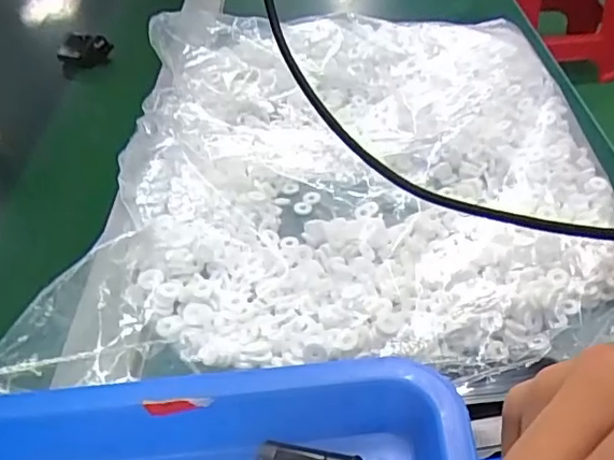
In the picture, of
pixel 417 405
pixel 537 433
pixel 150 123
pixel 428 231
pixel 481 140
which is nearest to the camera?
pixel 537 433

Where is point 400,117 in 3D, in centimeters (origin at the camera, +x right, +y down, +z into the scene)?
(7.4, -8.8, 48.9)

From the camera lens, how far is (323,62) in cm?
55.7

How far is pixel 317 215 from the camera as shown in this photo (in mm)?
465

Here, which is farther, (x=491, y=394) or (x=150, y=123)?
(x=150, y=123)

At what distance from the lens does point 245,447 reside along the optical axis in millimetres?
279

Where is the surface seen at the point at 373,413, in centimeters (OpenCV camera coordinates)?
(3.0, 8.2, 27.0)

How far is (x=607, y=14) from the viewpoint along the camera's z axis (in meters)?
1.994

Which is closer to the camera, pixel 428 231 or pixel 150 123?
pixel 428 231

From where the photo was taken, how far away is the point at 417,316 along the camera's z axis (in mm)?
354

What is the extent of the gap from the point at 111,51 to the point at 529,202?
51.5 centimetres

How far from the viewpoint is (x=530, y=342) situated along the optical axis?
341 mm

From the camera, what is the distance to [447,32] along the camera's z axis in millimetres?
563

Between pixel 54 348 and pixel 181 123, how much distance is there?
193 millimetres

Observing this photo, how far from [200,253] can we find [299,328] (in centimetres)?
9.0

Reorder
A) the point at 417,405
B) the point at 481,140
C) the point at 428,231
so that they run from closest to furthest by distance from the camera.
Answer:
the point at 417,405, the point at 428,231, the point at 481,140

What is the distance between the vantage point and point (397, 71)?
21.67 inches

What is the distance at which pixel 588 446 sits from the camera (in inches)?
5.29

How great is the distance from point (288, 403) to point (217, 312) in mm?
115

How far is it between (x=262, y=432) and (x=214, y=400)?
0.027 meters

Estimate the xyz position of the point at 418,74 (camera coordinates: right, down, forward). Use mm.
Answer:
(97, -133, 538)

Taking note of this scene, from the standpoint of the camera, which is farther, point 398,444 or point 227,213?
point 227,213

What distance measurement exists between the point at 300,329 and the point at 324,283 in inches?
1.55
